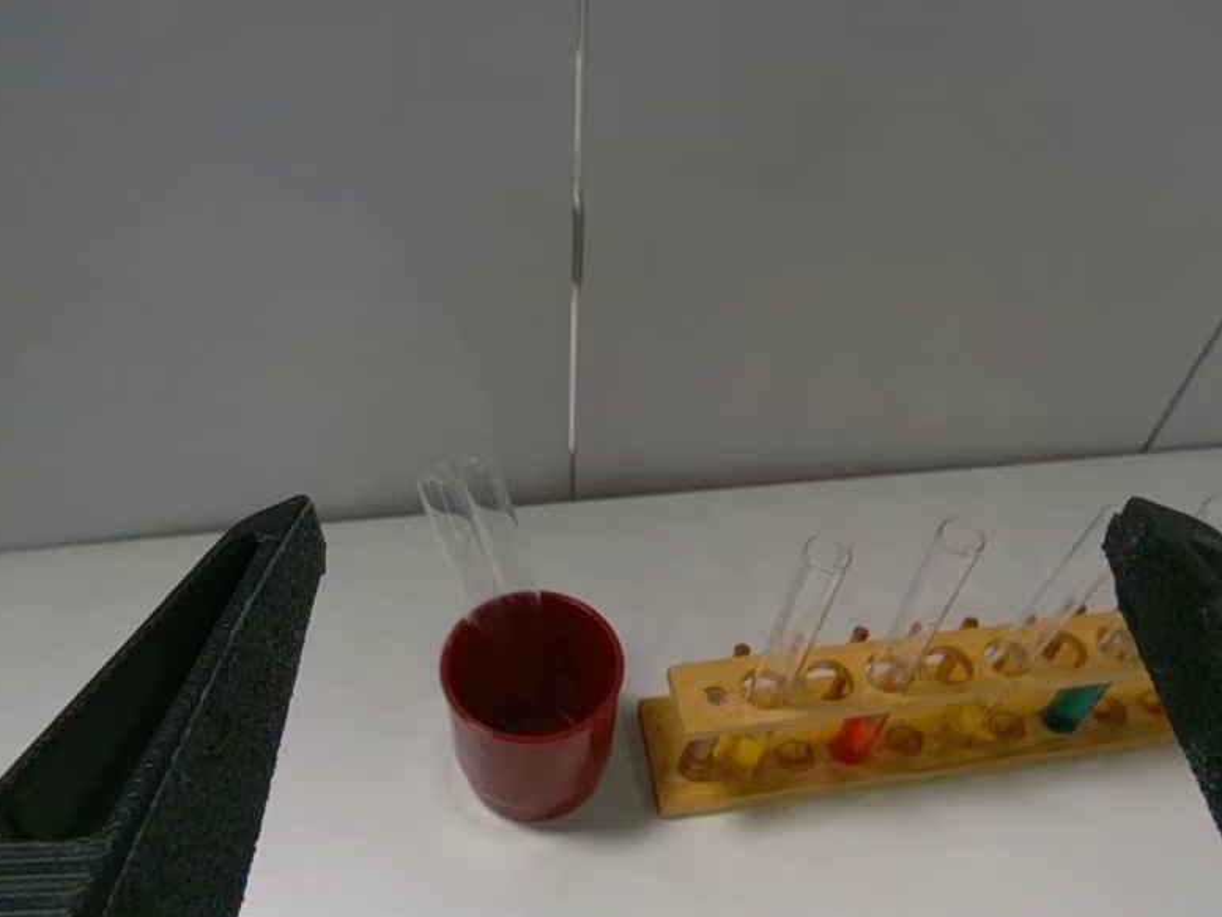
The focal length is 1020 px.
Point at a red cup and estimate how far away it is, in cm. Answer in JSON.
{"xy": [528, 664], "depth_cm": 49.9}
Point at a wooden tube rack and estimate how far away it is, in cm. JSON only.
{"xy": [940, 735], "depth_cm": 52.7}
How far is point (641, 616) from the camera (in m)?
0.586
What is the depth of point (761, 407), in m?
0.620
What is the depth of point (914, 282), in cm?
56.6
